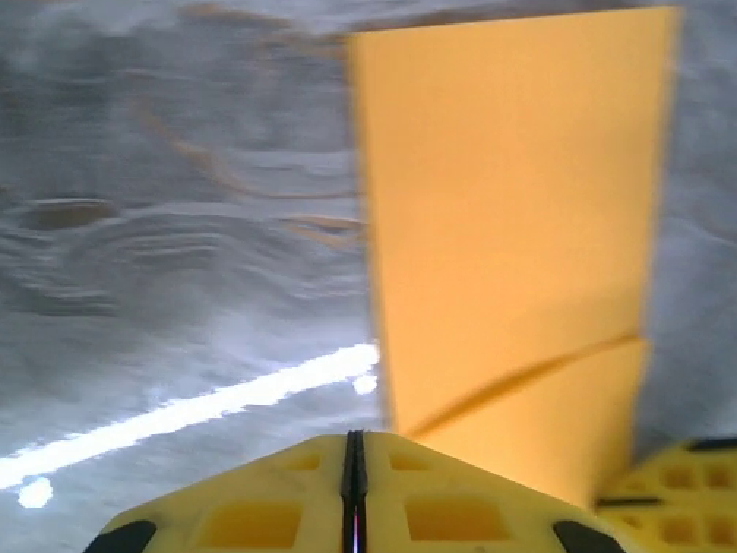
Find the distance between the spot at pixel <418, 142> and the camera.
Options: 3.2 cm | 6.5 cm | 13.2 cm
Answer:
13.2 cm
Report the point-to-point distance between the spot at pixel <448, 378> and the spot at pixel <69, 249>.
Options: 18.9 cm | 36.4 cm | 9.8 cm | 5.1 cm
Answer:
9.8 cm
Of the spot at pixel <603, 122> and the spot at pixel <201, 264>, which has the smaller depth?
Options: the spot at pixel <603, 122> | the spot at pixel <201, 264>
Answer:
the spot at pixel <201, 264>
